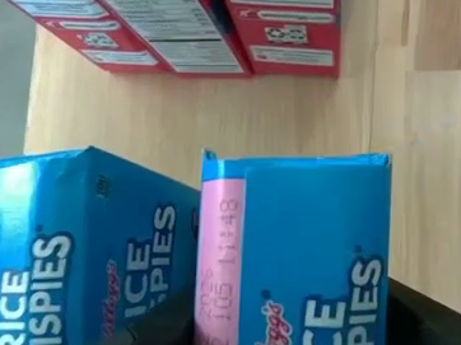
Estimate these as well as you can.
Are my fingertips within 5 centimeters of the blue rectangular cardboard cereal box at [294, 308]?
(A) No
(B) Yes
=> B
